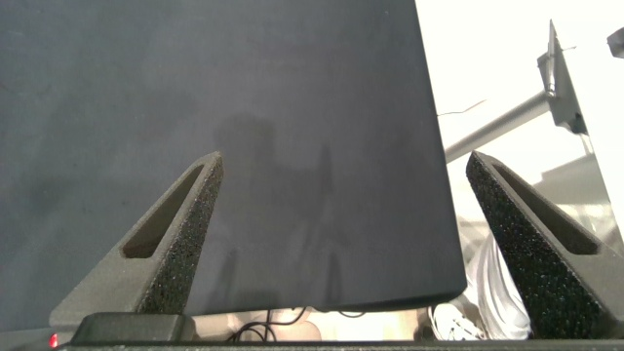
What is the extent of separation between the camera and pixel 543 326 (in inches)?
3.24

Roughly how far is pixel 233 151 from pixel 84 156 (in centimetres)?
14.0

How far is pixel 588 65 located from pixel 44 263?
2.664 feet

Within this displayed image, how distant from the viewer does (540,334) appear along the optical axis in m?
0.084

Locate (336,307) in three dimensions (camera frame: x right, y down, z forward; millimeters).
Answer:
(21, 134, 323)

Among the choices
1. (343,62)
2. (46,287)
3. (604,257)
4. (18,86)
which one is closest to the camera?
(604,257)

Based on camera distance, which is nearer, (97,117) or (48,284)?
(48,284)

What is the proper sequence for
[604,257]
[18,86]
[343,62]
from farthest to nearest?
[343,62]
[18,86]
[604,257]

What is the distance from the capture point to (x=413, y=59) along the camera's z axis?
437mm

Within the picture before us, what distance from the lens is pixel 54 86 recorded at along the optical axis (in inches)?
12.41

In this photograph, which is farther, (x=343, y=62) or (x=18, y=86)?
(x=343, y=62)

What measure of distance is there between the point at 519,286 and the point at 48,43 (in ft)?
1.456

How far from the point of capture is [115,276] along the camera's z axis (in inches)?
2.80

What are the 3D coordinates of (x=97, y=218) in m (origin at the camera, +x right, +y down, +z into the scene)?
(-0.203, 0.040, 0.291)

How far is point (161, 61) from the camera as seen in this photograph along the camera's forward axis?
35.0cm

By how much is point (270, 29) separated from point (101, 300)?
0.392 metres

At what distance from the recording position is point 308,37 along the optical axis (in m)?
0.406

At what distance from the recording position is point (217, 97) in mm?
354

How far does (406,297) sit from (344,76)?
0.272 metres

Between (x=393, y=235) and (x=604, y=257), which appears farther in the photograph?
(x=393, y=235)

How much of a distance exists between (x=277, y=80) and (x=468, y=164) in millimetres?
296

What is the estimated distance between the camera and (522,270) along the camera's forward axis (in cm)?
9.1

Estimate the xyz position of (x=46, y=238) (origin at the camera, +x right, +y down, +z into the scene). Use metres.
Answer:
(-0.238, 0.055, 0.277)
